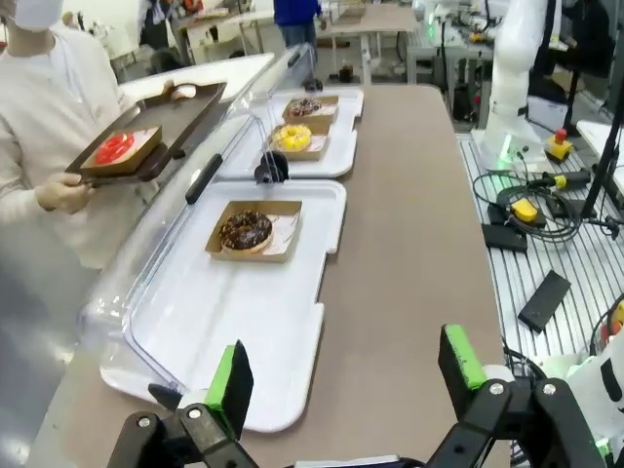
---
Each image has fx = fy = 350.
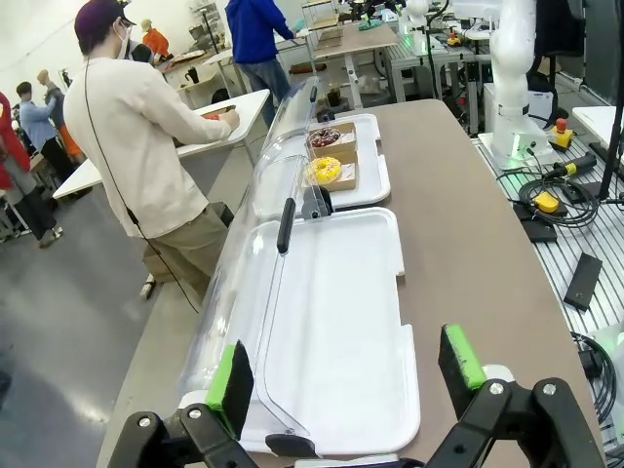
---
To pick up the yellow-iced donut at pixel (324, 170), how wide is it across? 6.4 cm
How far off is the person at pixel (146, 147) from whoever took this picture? 88.7 cm
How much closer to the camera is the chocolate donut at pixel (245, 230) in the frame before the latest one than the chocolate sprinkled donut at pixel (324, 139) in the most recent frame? 35.7 cm
